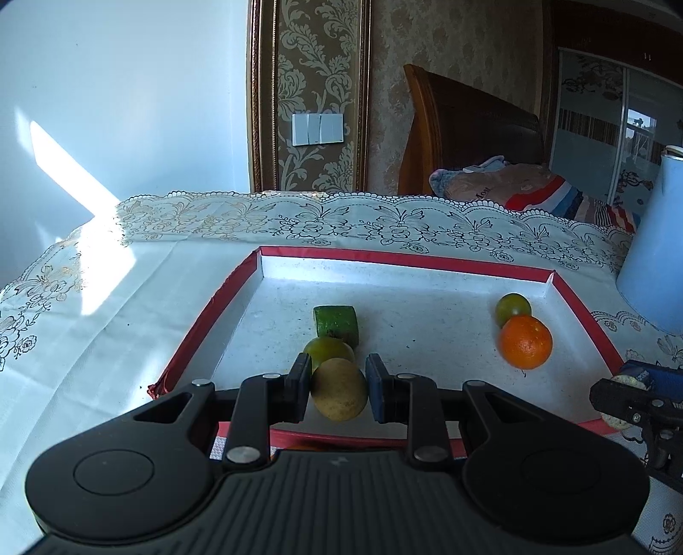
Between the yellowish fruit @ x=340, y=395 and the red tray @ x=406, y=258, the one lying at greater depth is the red tray.
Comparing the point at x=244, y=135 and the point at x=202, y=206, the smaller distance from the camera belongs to the point at x=202, y=206.
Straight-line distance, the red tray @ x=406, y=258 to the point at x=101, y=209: 726 millimeters.
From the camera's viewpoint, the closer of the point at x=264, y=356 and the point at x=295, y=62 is the point at x=264, y=356.
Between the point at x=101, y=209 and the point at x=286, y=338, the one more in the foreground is the point at x=286, y=338.
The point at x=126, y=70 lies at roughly 483 millimeters from the camera.
